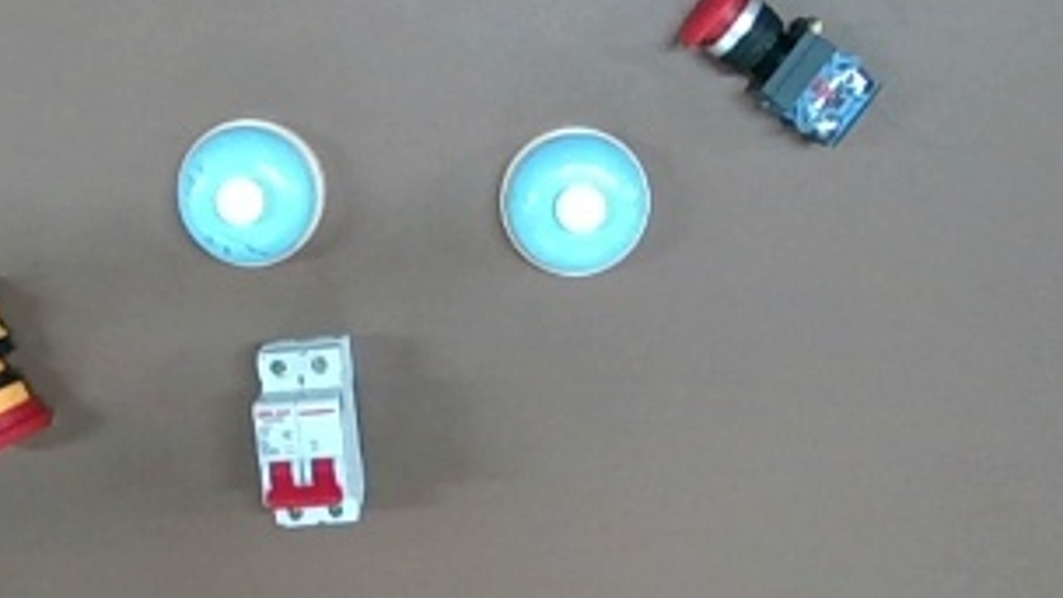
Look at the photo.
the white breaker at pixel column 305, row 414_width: 4 centimetres
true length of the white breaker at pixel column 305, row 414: 8 centimetres
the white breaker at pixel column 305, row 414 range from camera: 55 centimetres
